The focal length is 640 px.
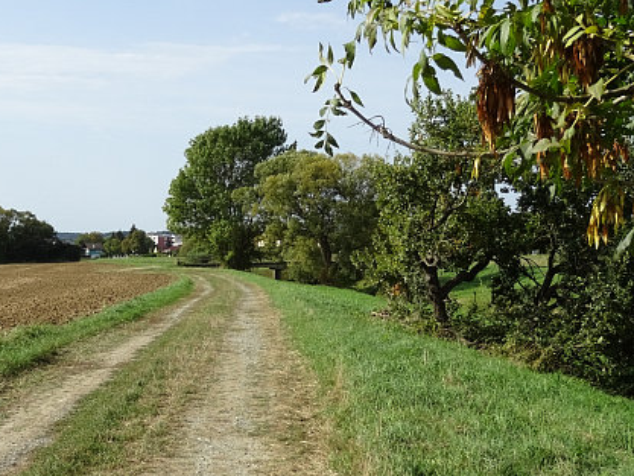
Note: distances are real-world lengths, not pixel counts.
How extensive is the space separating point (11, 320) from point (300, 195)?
32756mm

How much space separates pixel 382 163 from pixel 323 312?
4.99m

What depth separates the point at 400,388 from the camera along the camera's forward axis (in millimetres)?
8870

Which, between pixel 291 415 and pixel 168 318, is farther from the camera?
pixel 168 318

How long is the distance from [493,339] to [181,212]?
55.4 m

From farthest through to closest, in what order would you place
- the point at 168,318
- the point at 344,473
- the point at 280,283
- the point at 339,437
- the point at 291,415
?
1. the point at 280,283
2. the point at 168,318
3. the point at 291,415
4. the point at 339,437
5. the point at 344,473

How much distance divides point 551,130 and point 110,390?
876 cm

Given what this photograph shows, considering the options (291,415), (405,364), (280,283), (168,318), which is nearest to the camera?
(291,415)

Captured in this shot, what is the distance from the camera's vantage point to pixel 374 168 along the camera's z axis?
2055 cm

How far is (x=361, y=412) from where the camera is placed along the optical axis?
7.77 m

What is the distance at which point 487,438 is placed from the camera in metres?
6.46

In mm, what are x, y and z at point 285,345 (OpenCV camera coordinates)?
(-756, 2542, 14977)

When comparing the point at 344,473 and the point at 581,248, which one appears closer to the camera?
the point at 344,473

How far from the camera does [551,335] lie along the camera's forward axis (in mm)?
15199

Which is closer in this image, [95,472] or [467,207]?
[95,472]

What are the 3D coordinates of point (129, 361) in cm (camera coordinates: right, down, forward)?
(-377, 248, 1273)

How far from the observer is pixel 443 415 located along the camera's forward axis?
749 centimetres

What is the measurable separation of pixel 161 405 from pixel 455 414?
4.16 meters

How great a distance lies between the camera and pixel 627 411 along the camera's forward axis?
996 cm

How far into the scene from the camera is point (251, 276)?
173 feet

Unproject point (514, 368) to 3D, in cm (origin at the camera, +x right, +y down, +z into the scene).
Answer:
(389, 259, 1270)

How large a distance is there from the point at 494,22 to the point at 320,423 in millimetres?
6261

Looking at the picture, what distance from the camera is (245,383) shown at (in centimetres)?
1070
